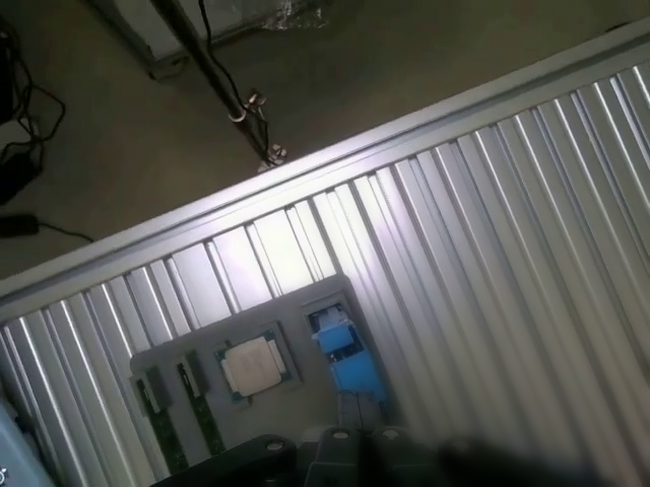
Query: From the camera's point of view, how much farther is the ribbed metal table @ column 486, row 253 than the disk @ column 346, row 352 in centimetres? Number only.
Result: 15.6
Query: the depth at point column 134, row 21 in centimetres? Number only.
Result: 102.8
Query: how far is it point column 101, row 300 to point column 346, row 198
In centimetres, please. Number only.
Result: 23.8
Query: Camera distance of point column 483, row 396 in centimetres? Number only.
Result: 34.8
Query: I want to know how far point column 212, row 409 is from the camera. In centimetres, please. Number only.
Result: 34.2
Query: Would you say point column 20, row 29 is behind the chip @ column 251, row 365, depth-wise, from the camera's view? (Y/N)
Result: Y
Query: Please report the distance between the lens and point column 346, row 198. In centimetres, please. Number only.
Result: 35.8
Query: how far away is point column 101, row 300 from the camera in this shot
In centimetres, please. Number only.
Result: 35.4
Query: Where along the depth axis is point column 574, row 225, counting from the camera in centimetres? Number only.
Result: 35.6
